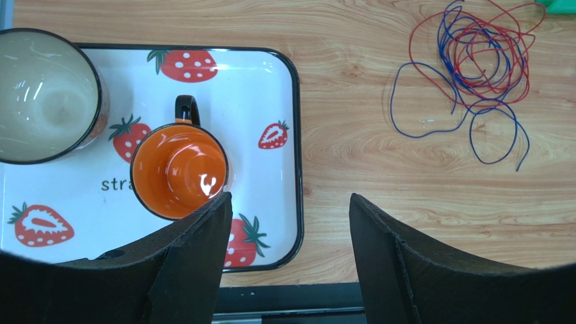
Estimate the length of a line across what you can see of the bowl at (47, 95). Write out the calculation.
Physical span: about 12.2 cm
Edge pixels: (50, 33), (50, 159)
Span in the image = 159 - 33 = 126 px
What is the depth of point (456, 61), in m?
0.407
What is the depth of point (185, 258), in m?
0.083
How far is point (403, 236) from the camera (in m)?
0.089
